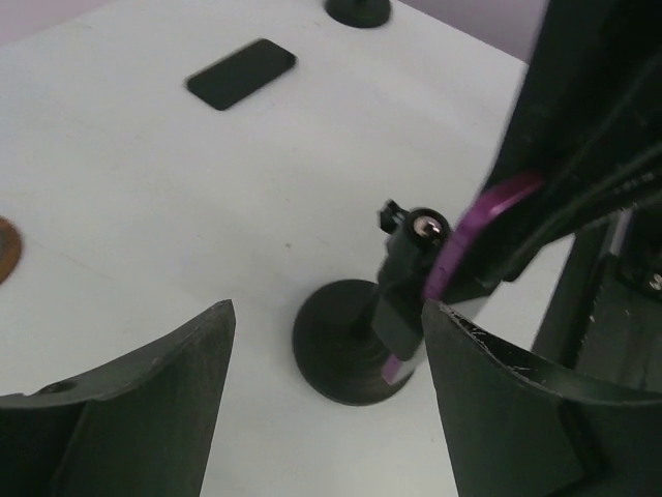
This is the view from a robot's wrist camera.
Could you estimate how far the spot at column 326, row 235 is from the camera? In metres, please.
It's about 0.416 metres away.
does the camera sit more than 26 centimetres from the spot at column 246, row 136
Yes.
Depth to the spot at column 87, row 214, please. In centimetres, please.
Close to 38.7 centimetres.
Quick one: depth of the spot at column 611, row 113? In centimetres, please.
12.0 centimetres from the camera.
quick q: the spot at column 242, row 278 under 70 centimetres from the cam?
Yes.
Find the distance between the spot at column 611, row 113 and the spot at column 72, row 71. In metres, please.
Around 0.570 metres.
